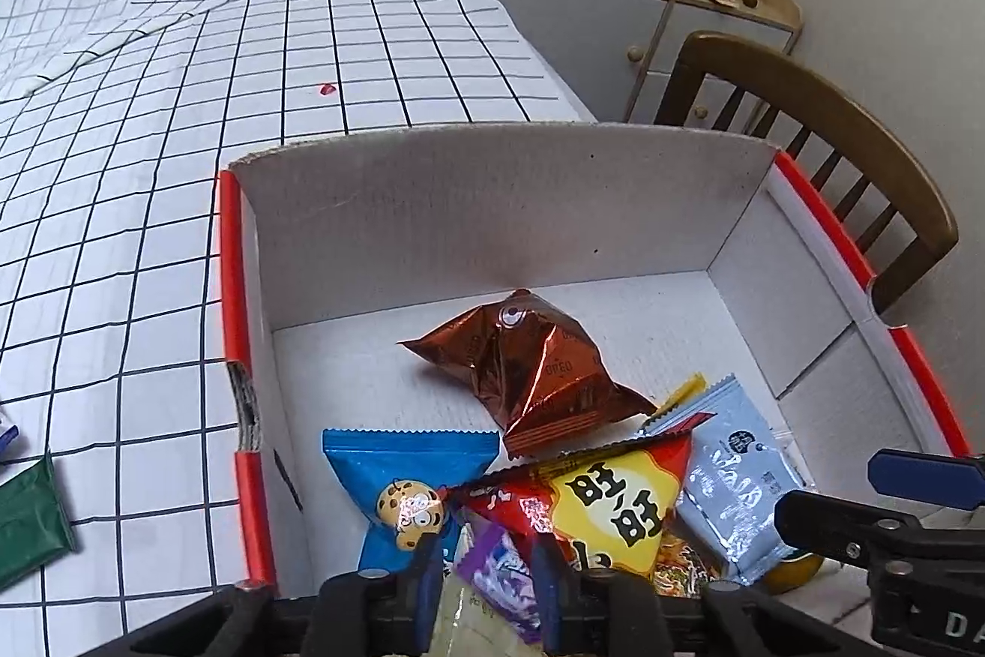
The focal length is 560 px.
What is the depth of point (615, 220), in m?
0.284
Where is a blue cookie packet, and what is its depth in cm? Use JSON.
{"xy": [737, 476], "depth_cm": 22.1}
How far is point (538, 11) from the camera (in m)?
0.605
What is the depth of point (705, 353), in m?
0.317
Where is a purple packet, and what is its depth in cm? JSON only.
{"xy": [491, 568], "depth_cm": 18.3}
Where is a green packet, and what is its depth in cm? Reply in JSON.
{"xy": [16, 527], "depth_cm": 19.5}
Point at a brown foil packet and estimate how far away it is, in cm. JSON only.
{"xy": [528, 361], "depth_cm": 23.2}
